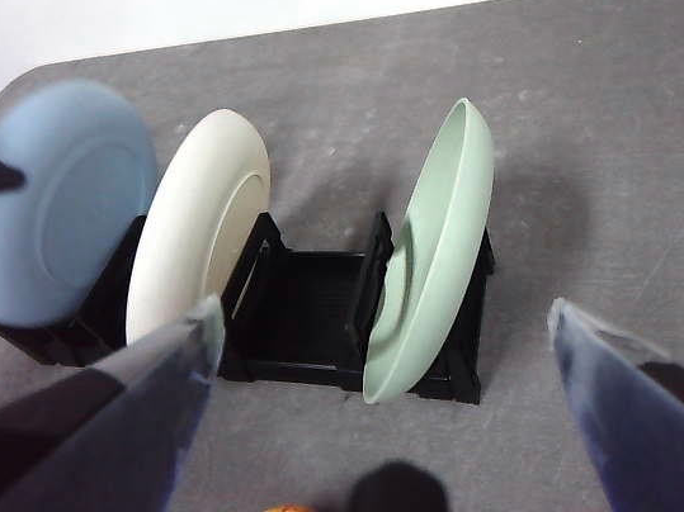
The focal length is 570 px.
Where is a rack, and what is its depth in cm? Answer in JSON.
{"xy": [303, 323], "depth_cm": 46.8}
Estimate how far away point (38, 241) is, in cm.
39.5
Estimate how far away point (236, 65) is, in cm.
79.3
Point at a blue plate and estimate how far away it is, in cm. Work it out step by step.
Position in the image: (56, 202)
Edge pixels: (34, 325), (89, 82)
Span in the image = sqrt((89 - 34)^2 + (325 - 82)^2) = 249 px
True span ≈ 18.7 cm
Depth = focal length * true span / span in the image = 570 * 18.7 / 249 = 42.8 cm
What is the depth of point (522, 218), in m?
0.483
